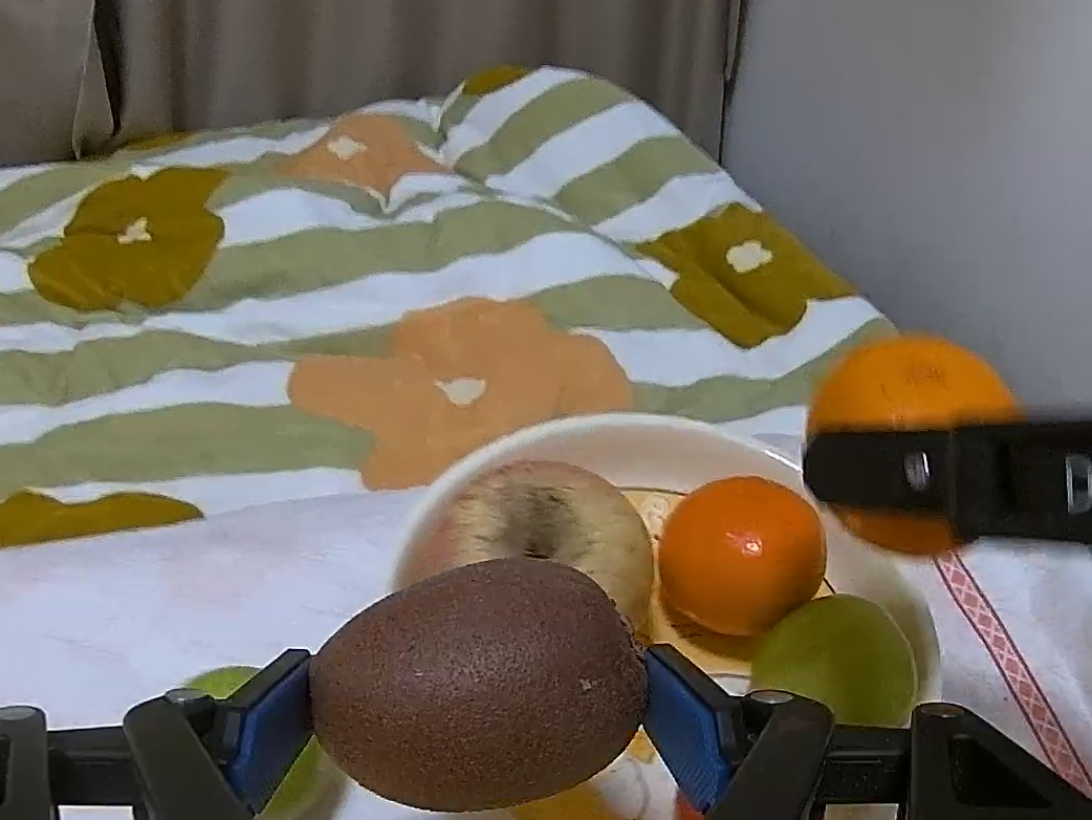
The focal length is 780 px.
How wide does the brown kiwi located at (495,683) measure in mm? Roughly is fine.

59 millimetres

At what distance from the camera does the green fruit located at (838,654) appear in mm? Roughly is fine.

219 millimetres

